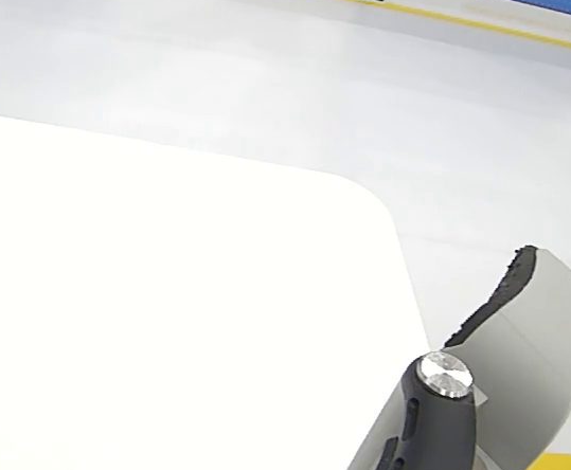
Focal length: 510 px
**So which is further, the point at 248,15 or the point at 476,172?**
The point at 248,15.

**how far apart the point at 483,122 and the point at 114,210**
197 cm.

**From where this photo was taken, how far away is the point at 114,210?**
36 cm.

**The point at 132,273 or the point at 483,122: which one is nearer the camera?**
The point at 132,273.

**camera to the point at 539,184 distance pls**
189 cm.

**how far is it the point at 476,172 to the point at 248,15**
114 cm.

